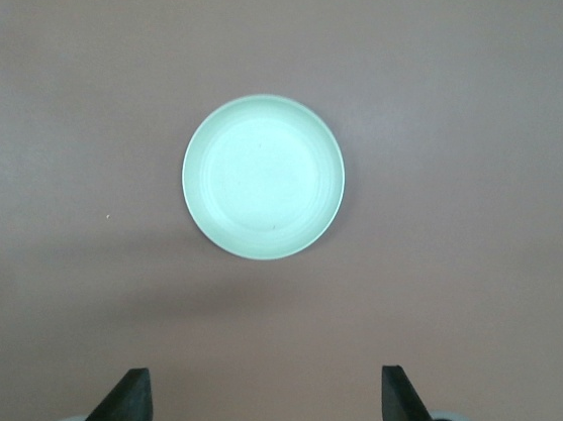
width of the green plate: 22.7 cm
lens-to-green plate distance: 56.1 cm
